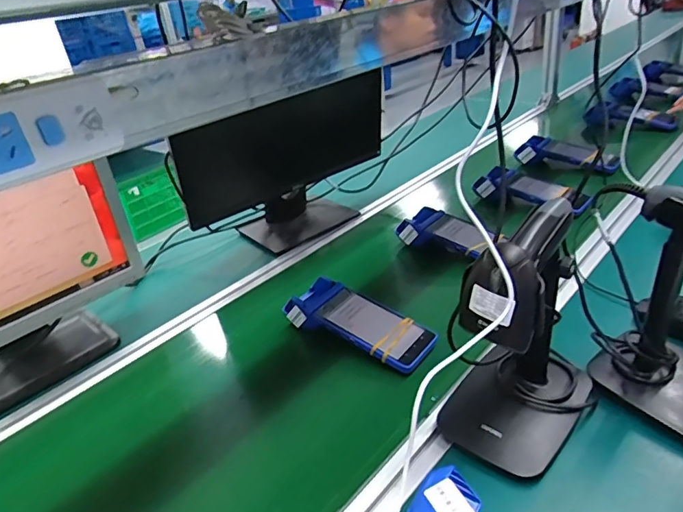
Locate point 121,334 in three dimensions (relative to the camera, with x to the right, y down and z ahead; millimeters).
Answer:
(-352, 125, 784)

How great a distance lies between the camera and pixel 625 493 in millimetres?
474

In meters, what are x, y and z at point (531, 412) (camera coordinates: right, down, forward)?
(0.208, 0.172, 0.536)

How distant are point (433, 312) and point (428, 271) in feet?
0.55

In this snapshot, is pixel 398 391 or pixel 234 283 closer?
pixel 398 391

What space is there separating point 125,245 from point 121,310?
13.6 cm

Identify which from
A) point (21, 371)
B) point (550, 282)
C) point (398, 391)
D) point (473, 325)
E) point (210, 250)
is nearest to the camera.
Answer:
point (473, 325)

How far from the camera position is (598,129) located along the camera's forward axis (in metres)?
1.47

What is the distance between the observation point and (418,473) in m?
0.52

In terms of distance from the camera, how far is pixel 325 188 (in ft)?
3.59

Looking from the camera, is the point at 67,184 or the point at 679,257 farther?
the point at 67,184

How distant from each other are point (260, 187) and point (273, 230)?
36.4cm

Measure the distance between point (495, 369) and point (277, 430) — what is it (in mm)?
262

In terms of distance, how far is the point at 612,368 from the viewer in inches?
22.30

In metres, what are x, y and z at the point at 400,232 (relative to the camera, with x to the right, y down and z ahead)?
(0.111, -0.044, 0.919)

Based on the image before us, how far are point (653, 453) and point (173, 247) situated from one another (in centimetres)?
86.6

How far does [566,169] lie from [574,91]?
617mm

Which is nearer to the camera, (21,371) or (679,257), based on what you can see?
(679,257)

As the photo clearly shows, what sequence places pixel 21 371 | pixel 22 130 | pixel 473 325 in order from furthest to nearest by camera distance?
pixel 21 371
pixel 473 325
pixel 22 130

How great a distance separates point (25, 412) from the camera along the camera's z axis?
66.7cm

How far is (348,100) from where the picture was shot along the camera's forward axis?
41.16 inches

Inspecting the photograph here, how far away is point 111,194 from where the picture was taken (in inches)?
29.07

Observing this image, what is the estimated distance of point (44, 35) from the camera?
528mm
